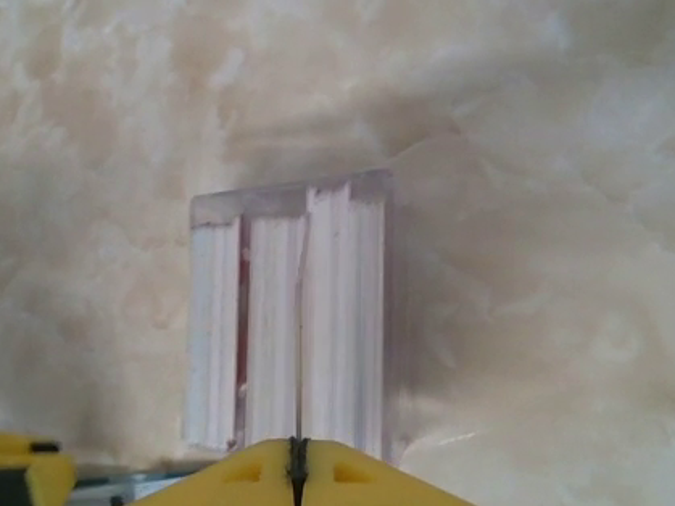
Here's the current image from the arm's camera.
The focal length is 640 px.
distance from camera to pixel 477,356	25 cm.
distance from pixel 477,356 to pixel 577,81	11 cm.
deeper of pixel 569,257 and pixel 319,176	Pixel 319,176.
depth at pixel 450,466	25 cm.
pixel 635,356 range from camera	23 cm.
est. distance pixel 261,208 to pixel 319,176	6 cm.
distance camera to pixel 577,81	24 cm.
